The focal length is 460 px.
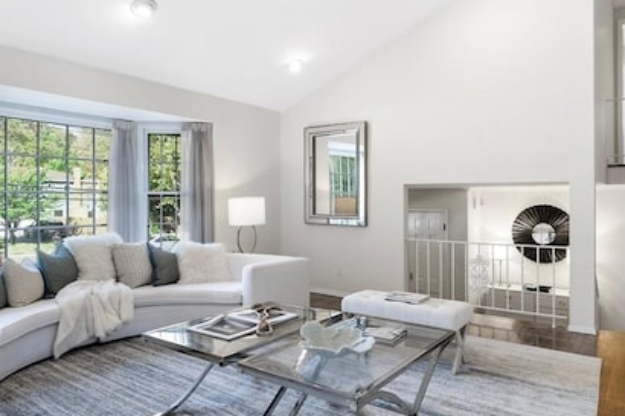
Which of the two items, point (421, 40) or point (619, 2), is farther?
point (619, 2)

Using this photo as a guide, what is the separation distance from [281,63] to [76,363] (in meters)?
3.51

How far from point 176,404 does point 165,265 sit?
6.36ft

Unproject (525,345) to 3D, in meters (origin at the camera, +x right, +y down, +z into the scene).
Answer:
(1.78, 1.14, 3.98)

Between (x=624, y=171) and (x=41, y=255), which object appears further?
(x=624, y=171)

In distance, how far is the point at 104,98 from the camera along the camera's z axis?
4.23 metres

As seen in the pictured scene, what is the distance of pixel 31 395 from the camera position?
2.80m

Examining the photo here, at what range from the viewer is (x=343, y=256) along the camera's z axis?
5.71 metres

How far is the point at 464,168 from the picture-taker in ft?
16.1

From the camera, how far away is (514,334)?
14.1ft

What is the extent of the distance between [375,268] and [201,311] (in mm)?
2199

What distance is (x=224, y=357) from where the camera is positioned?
7.28 feet

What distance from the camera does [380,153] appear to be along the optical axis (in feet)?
17.8

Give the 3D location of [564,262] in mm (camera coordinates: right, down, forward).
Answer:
(4081, 877, 7667)

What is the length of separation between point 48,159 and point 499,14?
189 inches

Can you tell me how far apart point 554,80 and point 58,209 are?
5.02 m

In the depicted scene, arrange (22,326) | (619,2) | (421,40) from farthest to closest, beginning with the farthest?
1. (619,2)
2. (421,40)
3. (22,326)

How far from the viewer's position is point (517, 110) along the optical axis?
4.59 m

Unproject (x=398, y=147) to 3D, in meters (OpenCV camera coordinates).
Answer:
(0.99, -0.71, 5.30)

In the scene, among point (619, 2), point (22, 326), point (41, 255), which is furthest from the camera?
point (619, 2)

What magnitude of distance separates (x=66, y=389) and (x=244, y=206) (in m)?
2.56

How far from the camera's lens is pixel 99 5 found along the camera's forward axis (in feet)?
11.1
